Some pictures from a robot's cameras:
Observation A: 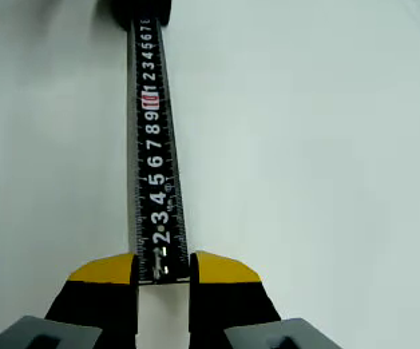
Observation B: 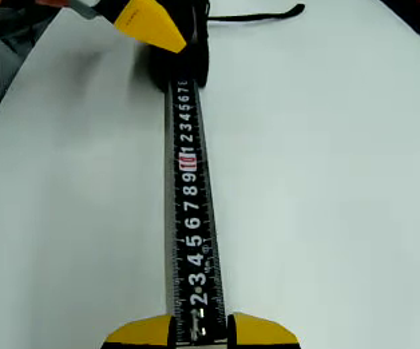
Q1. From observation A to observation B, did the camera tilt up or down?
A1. up

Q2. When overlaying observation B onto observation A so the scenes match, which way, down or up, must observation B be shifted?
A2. up

